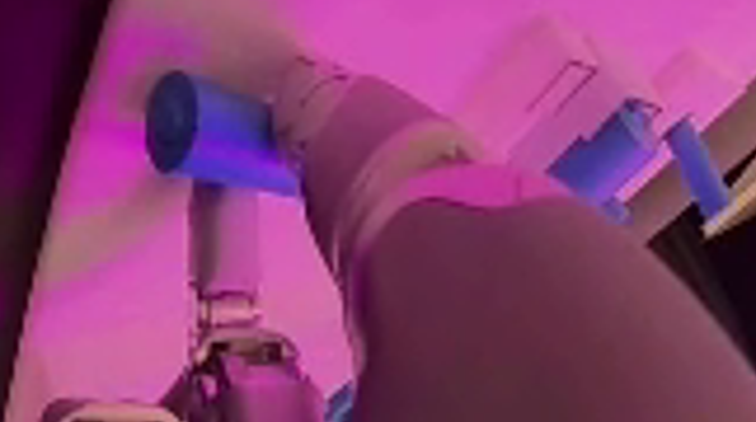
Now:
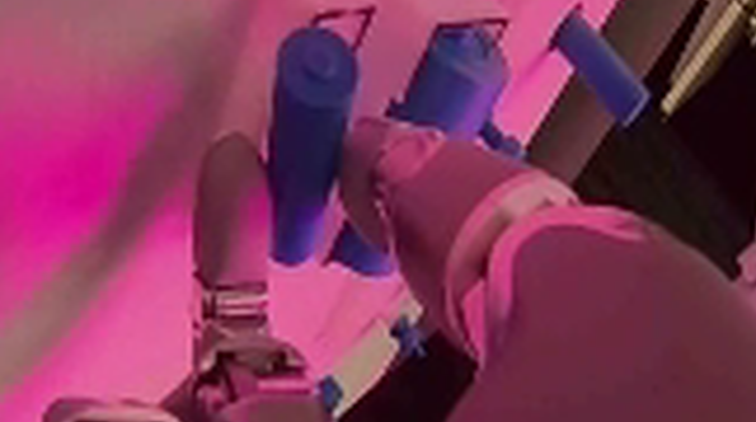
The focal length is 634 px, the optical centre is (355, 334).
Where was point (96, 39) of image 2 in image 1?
[450, 24]
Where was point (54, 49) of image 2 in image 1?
[430, 19]
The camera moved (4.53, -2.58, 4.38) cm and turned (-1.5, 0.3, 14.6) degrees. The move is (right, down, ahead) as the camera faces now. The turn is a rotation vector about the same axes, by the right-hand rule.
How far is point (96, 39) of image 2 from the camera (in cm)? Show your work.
In image 1: (450, 24)
Lens distortion: too large to triangulate
Estimated depth ≈ 8.9 cm
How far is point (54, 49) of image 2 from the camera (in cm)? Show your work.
In image 1: (430, 19)
Lens distortion: too large to triangulate
Estimated depth ≈ 8.4 cm
